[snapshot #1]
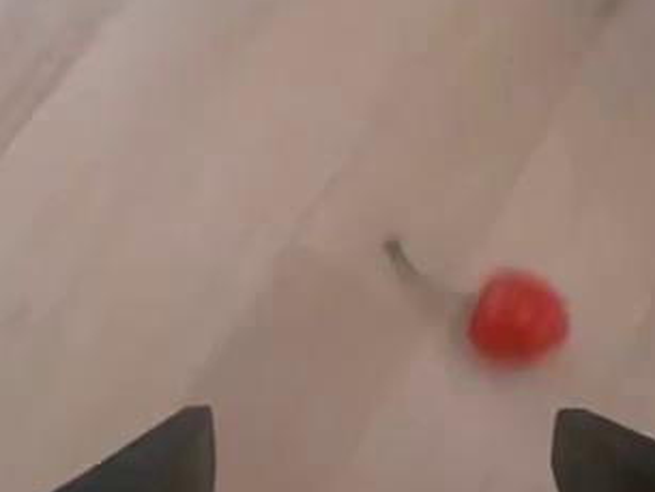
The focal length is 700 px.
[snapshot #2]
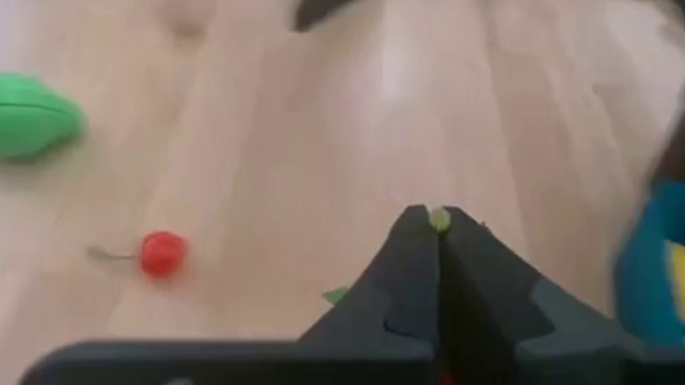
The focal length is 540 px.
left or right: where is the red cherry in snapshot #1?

right

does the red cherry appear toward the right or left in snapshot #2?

left

